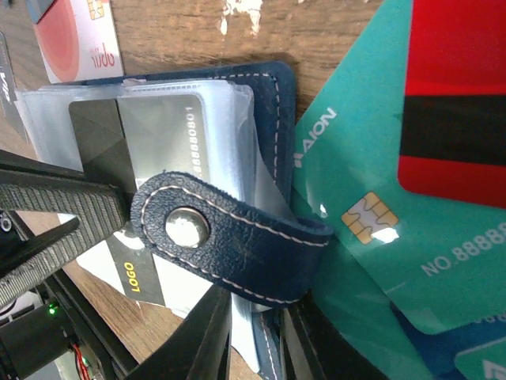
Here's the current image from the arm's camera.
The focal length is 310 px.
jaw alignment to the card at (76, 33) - Left: 3.1 inches and up: 3.0 inches.
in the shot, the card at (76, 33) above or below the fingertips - Above.
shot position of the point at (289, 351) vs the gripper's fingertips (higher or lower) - Lower.
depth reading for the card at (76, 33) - 5.2 inches.
